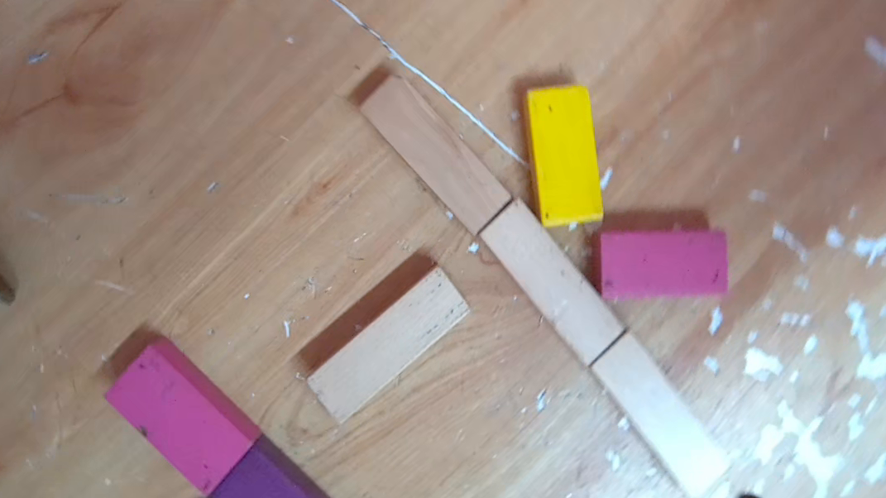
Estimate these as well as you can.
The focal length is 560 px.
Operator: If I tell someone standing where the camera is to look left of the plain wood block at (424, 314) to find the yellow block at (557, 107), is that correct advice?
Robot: no
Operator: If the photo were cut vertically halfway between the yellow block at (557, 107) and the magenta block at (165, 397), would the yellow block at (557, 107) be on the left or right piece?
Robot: right
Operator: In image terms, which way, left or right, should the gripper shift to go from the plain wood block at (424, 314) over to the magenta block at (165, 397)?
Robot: left
